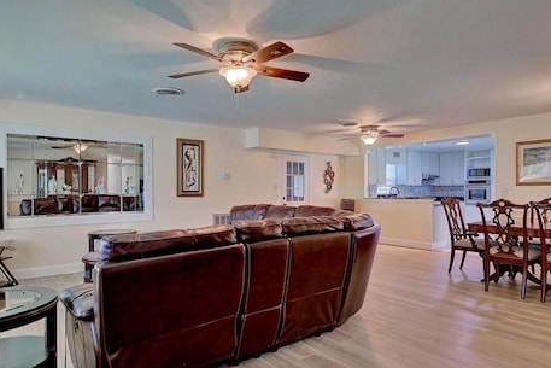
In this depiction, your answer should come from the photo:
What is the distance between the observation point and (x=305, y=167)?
805cm

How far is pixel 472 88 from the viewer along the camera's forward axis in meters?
4.05

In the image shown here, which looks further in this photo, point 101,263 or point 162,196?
point 162,196

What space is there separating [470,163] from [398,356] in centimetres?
781

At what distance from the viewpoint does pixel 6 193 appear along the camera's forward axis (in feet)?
15.7

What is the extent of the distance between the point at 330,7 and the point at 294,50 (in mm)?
718

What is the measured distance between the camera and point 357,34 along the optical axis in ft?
8.81

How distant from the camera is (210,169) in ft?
21.3

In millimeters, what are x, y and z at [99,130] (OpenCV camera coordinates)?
(-2604, -781, 5413)

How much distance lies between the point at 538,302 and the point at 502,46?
254 centimetres

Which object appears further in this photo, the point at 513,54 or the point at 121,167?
the point at 121,167

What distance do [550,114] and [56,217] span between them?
7356mm

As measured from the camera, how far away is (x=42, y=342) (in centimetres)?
211

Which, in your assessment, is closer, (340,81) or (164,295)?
(164,295)

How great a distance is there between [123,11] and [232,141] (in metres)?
4.40

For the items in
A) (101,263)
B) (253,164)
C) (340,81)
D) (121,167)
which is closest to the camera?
(101,263)

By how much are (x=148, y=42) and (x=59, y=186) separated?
333 cm

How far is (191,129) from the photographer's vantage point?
6.26 m

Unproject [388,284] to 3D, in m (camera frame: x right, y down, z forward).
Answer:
(1.40, 1.23, 4.33)

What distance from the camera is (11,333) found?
3.06 meters

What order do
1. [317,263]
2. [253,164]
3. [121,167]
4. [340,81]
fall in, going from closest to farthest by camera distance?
1. [317,263]
2. [340,81]
3. [121,167]
4. [253,164]

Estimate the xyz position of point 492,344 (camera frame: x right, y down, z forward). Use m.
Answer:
(1.63, 1.20, 2.60)

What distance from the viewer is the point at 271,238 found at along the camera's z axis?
2396mm
